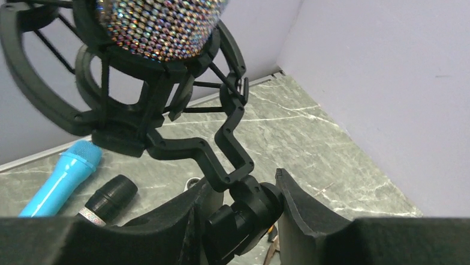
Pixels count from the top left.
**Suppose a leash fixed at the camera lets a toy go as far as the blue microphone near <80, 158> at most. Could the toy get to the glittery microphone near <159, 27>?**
yes

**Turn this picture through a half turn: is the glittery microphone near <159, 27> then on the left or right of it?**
right

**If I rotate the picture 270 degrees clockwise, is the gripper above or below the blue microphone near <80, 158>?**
above

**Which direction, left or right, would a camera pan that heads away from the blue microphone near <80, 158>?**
right

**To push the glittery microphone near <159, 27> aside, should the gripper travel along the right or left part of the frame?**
left

